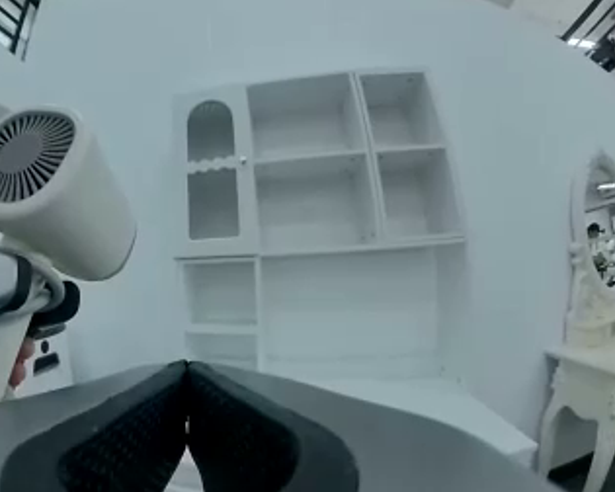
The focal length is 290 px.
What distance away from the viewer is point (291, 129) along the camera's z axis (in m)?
1.26

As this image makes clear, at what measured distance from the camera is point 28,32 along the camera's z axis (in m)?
1.29

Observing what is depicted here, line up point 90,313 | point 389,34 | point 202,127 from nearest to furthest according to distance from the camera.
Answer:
1. point 202,127
2. point 90,313
3. point 389,34

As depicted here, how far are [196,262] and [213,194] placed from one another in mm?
269

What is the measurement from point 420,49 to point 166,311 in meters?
1.67

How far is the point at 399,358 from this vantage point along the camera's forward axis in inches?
48.57

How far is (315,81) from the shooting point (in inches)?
41.87

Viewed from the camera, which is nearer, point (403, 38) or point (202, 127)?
point (202, 127)

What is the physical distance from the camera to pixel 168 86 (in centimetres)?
123.0

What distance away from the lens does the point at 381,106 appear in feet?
4.24

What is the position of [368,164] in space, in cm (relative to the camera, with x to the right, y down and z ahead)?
(21.4, -27.1, 103.8)

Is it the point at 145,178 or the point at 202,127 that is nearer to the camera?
the point at 202,127

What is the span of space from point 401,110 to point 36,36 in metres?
2.56

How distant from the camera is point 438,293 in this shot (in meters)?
1.26

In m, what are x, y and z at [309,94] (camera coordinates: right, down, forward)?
(0.038, -0.604, 1.145)

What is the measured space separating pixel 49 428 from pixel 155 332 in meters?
1.31

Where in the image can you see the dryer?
(55, 196)

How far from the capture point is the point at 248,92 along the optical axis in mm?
1064
